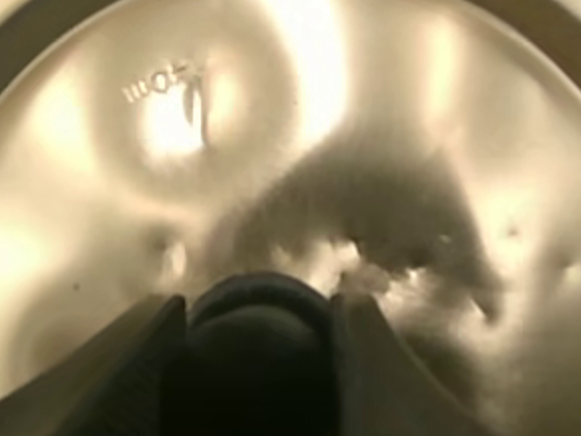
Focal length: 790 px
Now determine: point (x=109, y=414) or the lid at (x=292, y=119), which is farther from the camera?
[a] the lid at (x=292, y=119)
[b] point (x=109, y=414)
a

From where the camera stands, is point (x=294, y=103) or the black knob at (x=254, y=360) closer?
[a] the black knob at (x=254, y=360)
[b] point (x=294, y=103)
a

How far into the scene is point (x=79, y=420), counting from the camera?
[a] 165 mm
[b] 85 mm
b

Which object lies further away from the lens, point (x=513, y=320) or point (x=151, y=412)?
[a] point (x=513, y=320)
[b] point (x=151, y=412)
a

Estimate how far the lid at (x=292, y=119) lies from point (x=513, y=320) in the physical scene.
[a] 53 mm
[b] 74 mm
a

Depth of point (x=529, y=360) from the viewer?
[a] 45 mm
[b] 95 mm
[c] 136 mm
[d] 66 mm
c

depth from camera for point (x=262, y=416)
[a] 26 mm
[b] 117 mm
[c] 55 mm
b

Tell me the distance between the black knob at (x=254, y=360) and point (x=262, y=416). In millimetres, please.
8 mm.

